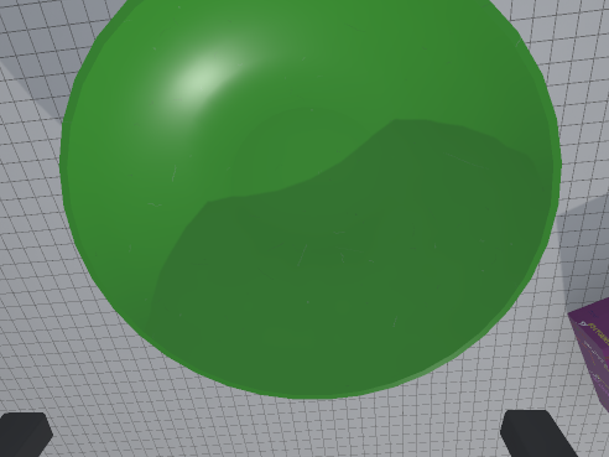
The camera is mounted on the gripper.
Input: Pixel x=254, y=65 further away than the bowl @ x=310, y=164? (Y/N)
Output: N.
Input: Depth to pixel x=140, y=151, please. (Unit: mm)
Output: Estimated at 163 mm.
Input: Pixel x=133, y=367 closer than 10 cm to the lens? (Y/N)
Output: N.
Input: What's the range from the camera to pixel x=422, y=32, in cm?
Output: It's roughly 13.5 cm from the lens.
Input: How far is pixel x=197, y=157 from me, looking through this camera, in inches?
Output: Close to 7.1 in.
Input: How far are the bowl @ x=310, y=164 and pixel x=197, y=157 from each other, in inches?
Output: About 2.2 in.
